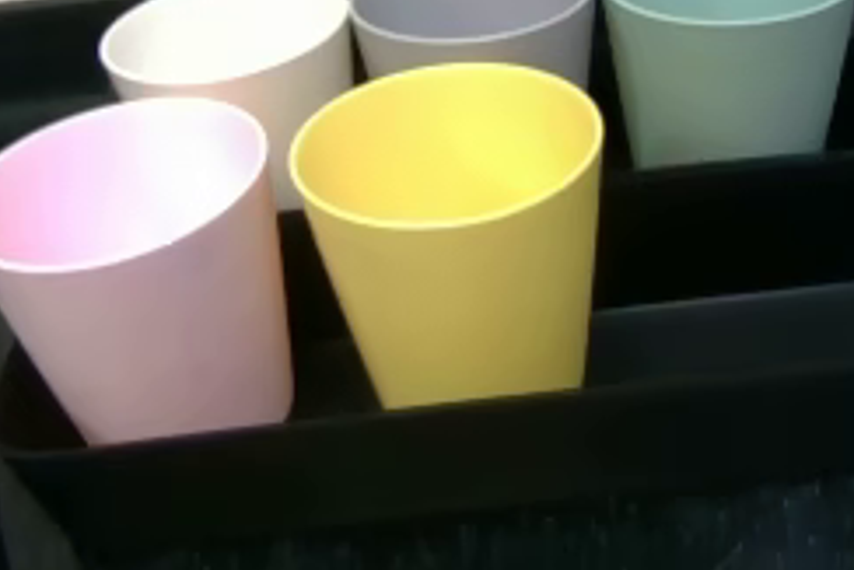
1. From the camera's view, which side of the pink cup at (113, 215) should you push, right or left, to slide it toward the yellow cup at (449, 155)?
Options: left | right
left
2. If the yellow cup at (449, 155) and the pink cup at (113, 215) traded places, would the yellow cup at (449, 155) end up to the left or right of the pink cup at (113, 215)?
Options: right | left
left
